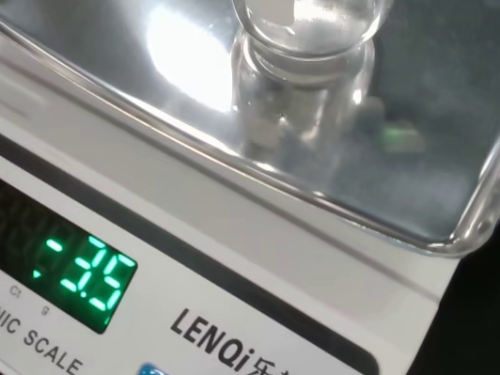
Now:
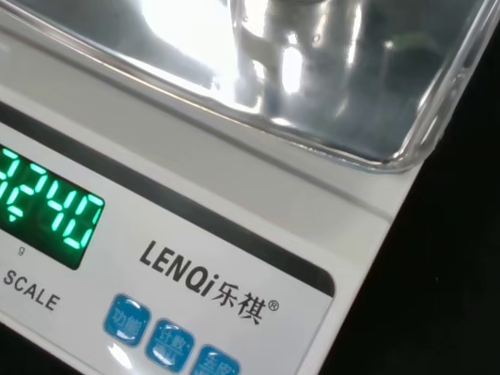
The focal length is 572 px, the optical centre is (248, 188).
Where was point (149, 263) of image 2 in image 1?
[181, 332]
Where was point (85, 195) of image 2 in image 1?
[115, 255]
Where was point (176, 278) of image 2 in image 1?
[208, 350]
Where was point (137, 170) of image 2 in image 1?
[172, 232]
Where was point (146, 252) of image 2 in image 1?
[177, 320]
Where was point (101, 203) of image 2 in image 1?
[133, 264]
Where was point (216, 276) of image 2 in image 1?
[251, 351]
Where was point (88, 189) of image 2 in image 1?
[119, 248]
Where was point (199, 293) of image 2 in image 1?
[232, 368]
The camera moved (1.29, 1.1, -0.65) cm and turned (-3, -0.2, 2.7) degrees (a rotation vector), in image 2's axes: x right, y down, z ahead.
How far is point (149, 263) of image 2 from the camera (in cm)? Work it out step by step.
In image 1: (181, 332)
Lens distortion: small
Corrected for the turn = (181, 332) rotated by (3, 0.2, -2.7) degrees = (190, 303)
Disparity in x = 190 - 149 = 41 px
Pixels from centre = 190 - 248 = -58 px
Depth = (focal length * move right - pixels from centre * move ahead) / disparity = (572 * 1.29 - (-58) * (-0.65)) / 41 = (737.88 - 37.7) / 41 = 700.18 / 41 = 17.1 cm
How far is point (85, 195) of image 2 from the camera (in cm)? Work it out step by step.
In image 1: (115, 255)
Lens distortion: small
Corrected for the turn = (115, 255) rotated by (3, 0.2, -2.7) degrees = (120, 231)
Disparity in y = 231 - 195 = 36 px
Pixels from centre = 231 - 188 = 43 px
Depth = (focal length * move down - pixels from centre * move ahead) / disparity = (572 * 1.1 - 43 * (-0.65)) / 36 = (629.2 - (-27.95)) / 36 = 657.15 / 36 = 18.3 cm
